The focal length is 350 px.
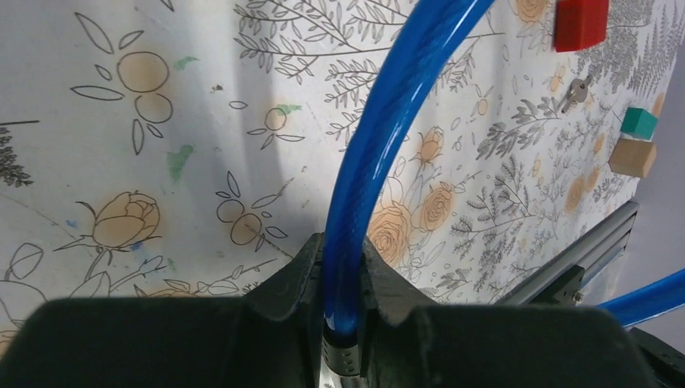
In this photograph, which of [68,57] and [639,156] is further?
[639,156]

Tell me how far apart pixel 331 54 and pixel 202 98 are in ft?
0.168

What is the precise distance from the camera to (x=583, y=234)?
39.3 cm

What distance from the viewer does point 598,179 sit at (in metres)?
0.371

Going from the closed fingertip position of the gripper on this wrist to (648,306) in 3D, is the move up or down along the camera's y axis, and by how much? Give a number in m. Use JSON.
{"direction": "down", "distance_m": 0.028}

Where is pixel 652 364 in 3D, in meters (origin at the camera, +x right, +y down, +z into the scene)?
(0.239, 0.129, 0.267)

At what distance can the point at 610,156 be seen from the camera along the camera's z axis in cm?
37.3

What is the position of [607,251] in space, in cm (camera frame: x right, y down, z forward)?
(36.9, 7.6, 48.2)

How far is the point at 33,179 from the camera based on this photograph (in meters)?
0.088

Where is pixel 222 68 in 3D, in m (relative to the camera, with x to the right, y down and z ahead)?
(-0.038, -0.041, 0.109)

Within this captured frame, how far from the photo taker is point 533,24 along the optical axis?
210 millimetres

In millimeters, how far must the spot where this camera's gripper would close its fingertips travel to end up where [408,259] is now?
64

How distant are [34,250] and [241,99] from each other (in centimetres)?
7.2

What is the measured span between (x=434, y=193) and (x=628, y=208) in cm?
47.5

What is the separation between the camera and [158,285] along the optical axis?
0.380ft

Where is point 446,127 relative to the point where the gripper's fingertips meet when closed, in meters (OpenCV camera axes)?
(0.057, -0.056, 0.037)

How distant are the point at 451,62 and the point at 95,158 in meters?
0.157

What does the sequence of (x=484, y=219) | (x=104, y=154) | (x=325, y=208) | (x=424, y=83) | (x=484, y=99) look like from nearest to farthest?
(x=424, y=83), (x=104, y=154), (x=325, y=208), (x=484, y=99), (x=484, y=219)

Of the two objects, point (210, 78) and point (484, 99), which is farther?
point (484, 99)

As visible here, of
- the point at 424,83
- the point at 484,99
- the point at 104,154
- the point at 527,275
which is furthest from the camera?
the point at 527,275

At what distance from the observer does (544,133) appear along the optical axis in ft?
0.859

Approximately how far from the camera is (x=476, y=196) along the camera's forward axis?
224mm

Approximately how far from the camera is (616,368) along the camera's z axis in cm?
3.0

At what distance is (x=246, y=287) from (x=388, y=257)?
3.14 inches

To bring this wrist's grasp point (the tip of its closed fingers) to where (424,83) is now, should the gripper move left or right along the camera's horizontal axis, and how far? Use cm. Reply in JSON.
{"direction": "right", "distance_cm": 1.9}

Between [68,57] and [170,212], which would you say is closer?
[68,57]
